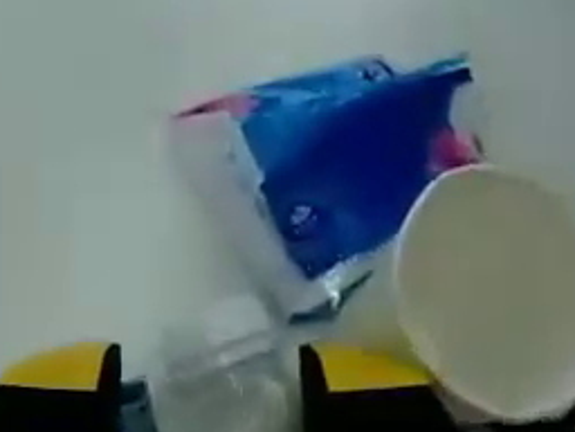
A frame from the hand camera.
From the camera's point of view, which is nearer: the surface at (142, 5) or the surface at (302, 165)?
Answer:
Of the surface at (142, 5) and the surface at (302, 165), the lower depth value goes to the surface at (302, 165).
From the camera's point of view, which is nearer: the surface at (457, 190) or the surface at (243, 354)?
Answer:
Of the surface at (457, 190) and the surface at (243, 354), the lower depth value goes to the surface at (457, 190).
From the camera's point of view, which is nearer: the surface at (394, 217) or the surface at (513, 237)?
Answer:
Of the surface at (394, 217) and the surface at (513, 237), the lower depth value goes to the surface at (513, 237).
